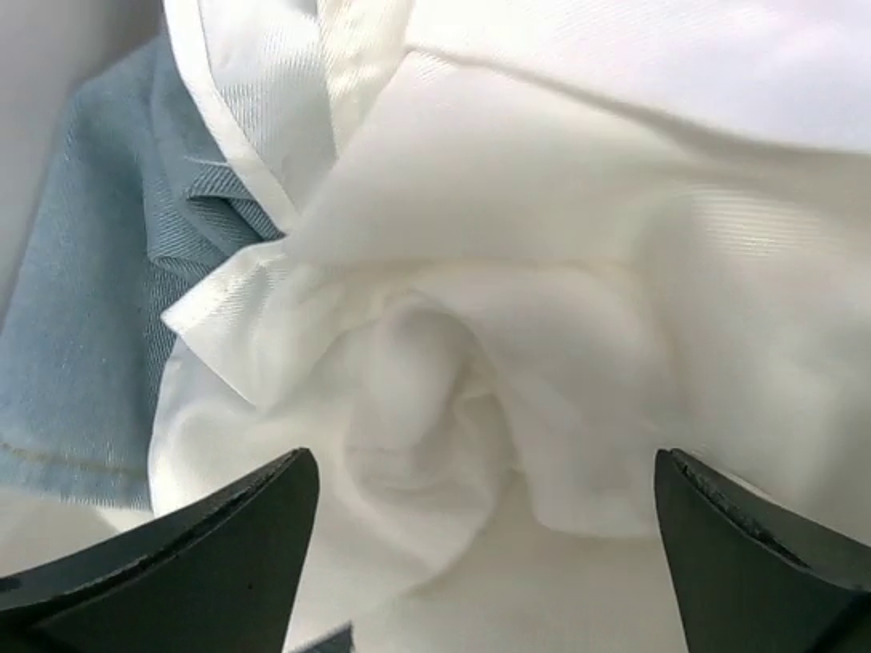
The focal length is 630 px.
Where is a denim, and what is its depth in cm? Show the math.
Location: (157, 176)
Edge pixels: (74, 499), (192, 105)
Apparent size = √((192 − 74)² + (499 − 105)²) = 411 px
True size ≈ 10.6 cm
Depth = focal length × true size / apparent size = 630 × 10.6 / 411 = 16.2 cm
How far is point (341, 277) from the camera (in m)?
0.161
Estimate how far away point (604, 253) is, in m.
0.137
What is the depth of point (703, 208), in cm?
12.1
